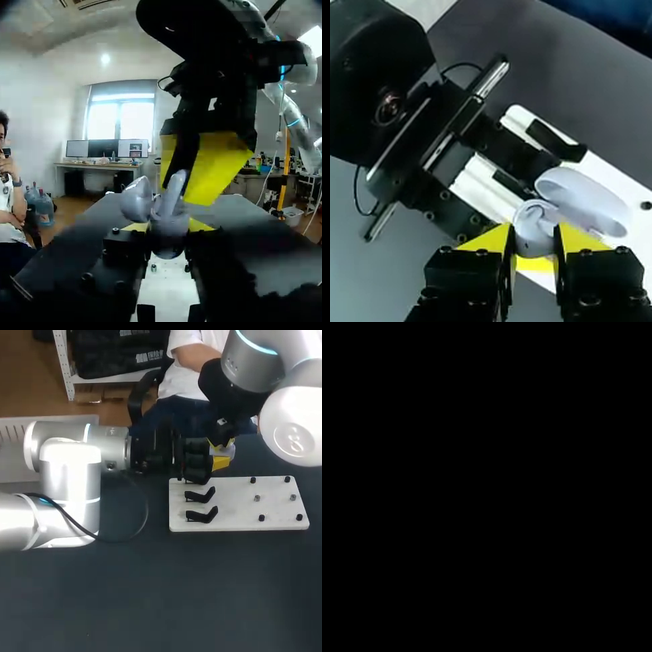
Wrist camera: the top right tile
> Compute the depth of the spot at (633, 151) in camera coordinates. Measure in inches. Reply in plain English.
The camera is separated from the spot at (633, 151) by 11.6 inches.
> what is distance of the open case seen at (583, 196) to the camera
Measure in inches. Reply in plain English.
In this image, the depth of the open case seen at (583, 196) is roughly 4.2 inches.
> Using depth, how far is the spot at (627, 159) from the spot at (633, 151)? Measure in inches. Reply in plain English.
The distance from the spot at (627, 159) to the spot at (633, 151) is 0.6 inches.
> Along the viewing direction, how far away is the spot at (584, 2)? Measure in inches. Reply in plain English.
Along the camera's viewing axis, the spot at (584, 2) is 23.6 inches out.
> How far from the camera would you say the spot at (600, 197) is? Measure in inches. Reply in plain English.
In this image, the depth of the spot at (600, 197) is roughly 4.1 inches.
